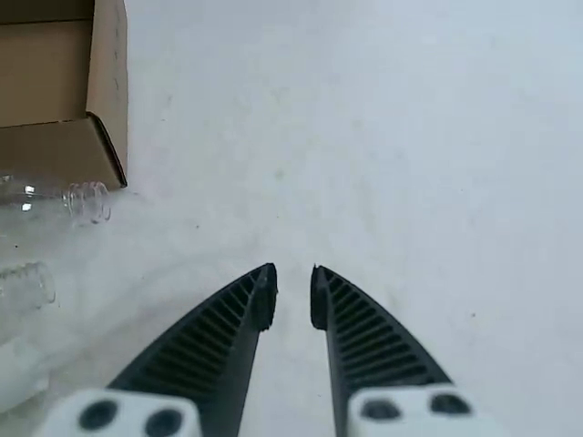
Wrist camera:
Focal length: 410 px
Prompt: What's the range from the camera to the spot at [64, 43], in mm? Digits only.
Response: 306

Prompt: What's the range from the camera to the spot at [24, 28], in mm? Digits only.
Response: 308

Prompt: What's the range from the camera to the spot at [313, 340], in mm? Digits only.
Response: 227

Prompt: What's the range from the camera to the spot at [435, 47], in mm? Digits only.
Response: 380

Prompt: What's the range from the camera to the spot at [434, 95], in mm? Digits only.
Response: 346

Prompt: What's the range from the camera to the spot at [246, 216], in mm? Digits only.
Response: 259

